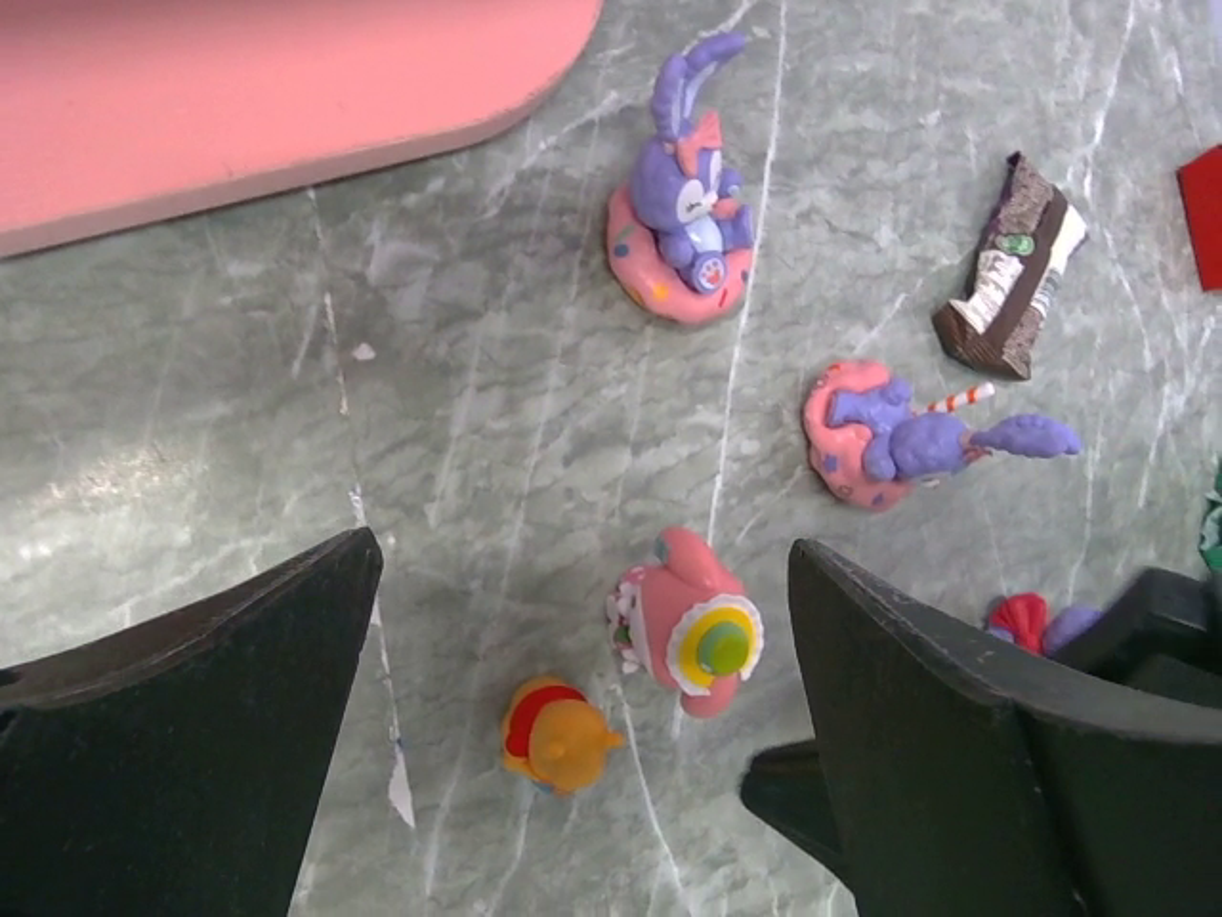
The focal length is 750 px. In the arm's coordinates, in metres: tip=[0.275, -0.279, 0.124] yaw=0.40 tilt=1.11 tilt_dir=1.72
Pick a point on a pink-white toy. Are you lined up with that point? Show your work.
Pink-white toy: at (680, 616)
Spot straight below the gripper: (438, 565)
Gap right in the picture ≈ 0.058 m
Gap up in the picture ≈ -0.015 m
Picture right, in the arm's axes = (cos(yaw), sin(yaw)) = (cos(0.40), sin(0.40)) = (0.921, 0.389)
Picture up, in the arm's axes = (-sin(yaw), cos(yaw)) = (-0.389, 0.921)
Move = gap right × picture right + gap up × picture up = 0.058 × (0.921, 0.389) + (-0.015) × (-0.389, 0.921) = (0.059, 0.009) m
New position = tip + move = (0.275, -0.279) + (0.059, 0.009) = (0.334, -0.270) m
Length of the move = √(0.059² + 0.009²) = 0.060 m
Lined up (within 0.02 m)? 0.060 ≥ 0.02, so no
